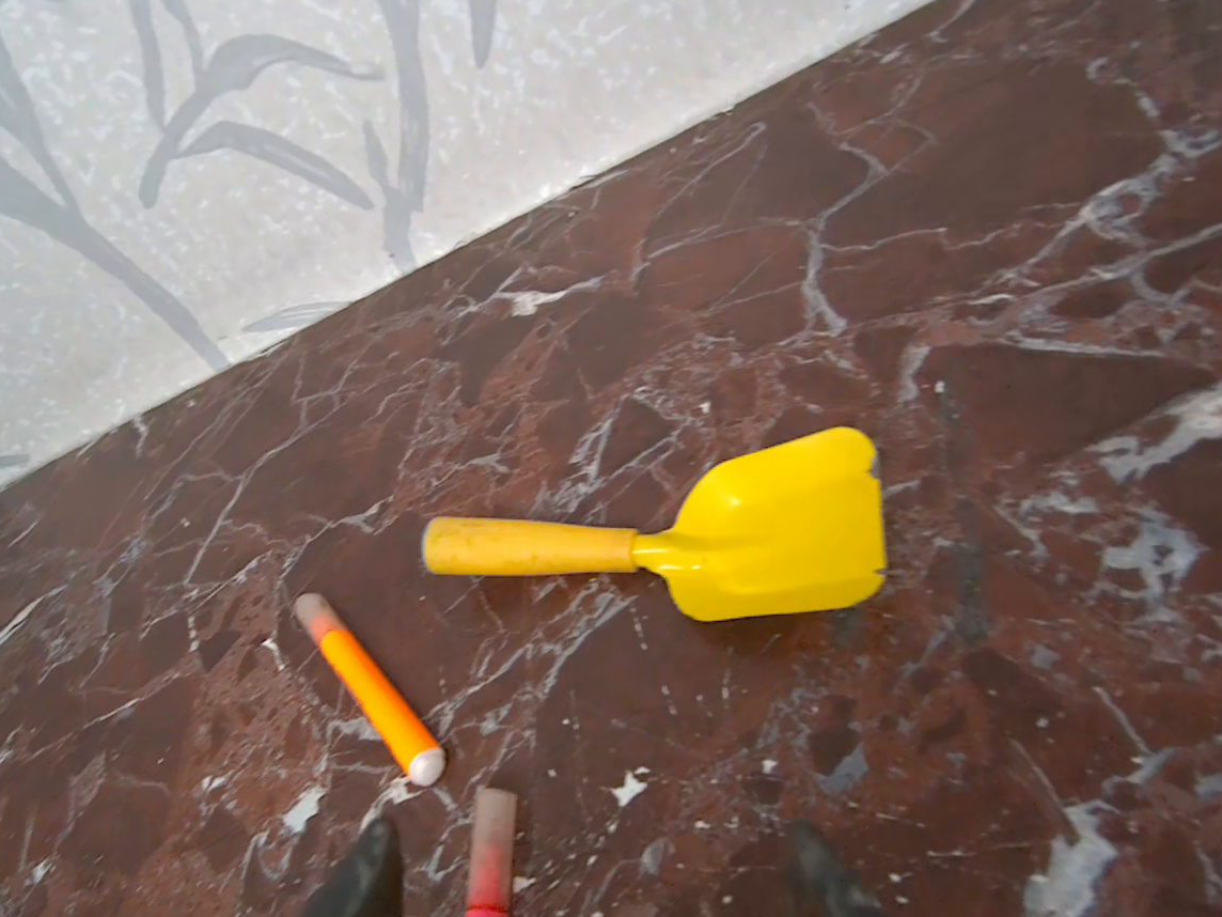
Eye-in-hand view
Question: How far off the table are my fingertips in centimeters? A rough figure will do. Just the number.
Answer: 17

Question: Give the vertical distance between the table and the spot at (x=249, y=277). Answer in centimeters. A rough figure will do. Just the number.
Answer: 4

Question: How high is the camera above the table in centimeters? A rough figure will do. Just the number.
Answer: 26

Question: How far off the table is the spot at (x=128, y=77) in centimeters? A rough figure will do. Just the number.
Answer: 19

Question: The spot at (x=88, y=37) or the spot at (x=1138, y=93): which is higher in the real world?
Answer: spot at (x=88, y=37)

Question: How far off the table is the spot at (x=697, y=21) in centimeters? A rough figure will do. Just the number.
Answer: 4

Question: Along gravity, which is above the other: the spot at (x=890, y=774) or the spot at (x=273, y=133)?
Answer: spot at (x=273, y=133)

